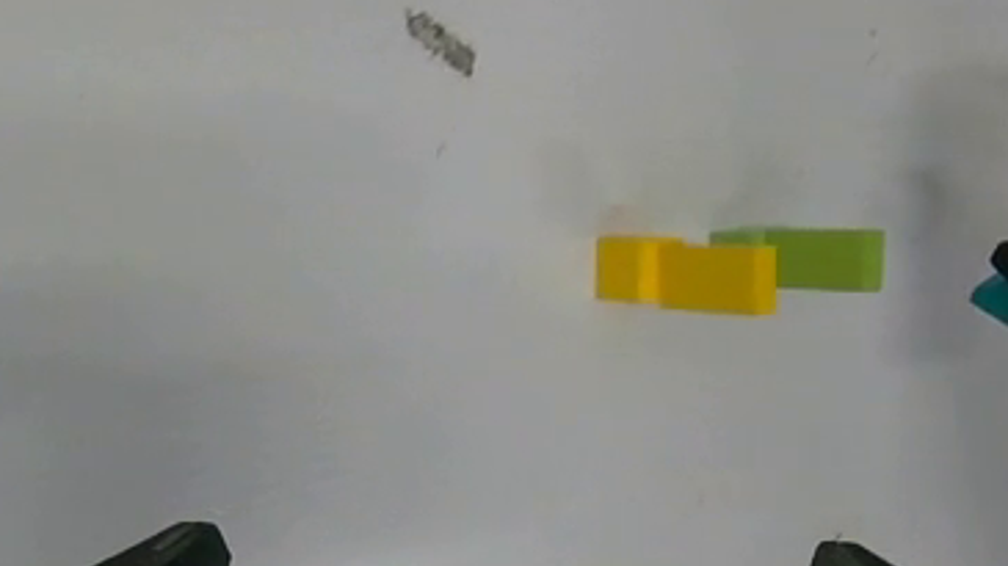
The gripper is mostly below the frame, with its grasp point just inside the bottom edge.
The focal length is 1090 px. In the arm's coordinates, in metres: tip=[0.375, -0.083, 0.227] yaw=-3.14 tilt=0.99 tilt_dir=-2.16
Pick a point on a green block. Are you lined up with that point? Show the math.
Green block: at (816, 258)
Where the gripper would land if lowered vertically: (54, 425)
Offset right in the picture ≈ 0.284 m
Offset up in the picture ≈ 0.057 m
Picture right, in the arm's axes = (cos(yaw), sin(yaw)) = (cos(-3.14), sin(-3.14)) = (-1.000, -0.002)
Picture up, in the arm's axes = (-sin(yaw), cos(yaw)) = (0.002, -1.000)
Move = offset right · picture right + offset up · picture up = 0.284 · (-1.000, -0.002) + 0.057 · (0.002, -1.000) = (-0.284, -0.058) m
Target = tip + move = (0.375, -0.083) + (-0.284, -0.058) = (0.091, -0.141) m
Length of the move = √((-0.284)² + (-0.058)²) = 0.290 m
Lined up (within 0.02 m)? 0.290 ≥ 0.02, so no
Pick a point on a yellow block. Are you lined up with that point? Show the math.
Yellow block: at (716, 280)
Where the gripper would land if lowered vertically: (54, 425)
Offset right in the picture ≈ 0.219 m
Offset up in the picture ≈ 0.046 m
Picture right, in the arm's axes = (cos(yaw), sin(yaw)) = (cos(-3.14), sin(-3.14)) = (-1.000, -0.002)
Picture up, in the arm's axes = (-sin(yaw), cos(yaw)) = (0.002, -1.000)
Move = offset right · picture right + offset up · picture up = 0.219 · (-1.000, -0.002) + 0.046 · (0.002, -1.000) = (-0.219, -0.046) m
Target = tip + move = (0.375, -0.083) + (-0.219, -0.046) = (0.156, -0.129) m
Length of the move = √((-0.219)² + (-0.046)²) = 0.224 m
Lined up (within 0.02 m)? 0.224 ≥ 0.02, so no
